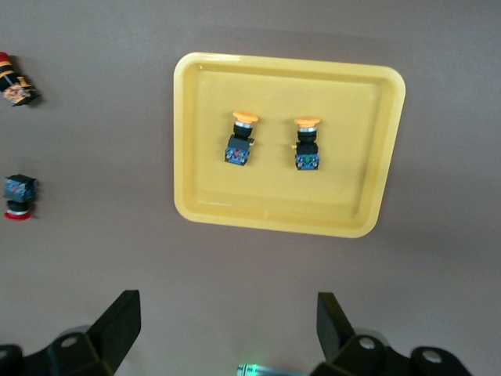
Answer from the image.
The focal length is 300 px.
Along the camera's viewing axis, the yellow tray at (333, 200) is 51.3 cm out.
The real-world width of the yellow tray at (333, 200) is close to 33.3 cm.
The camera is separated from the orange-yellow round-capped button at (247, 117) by 45.2 cm.
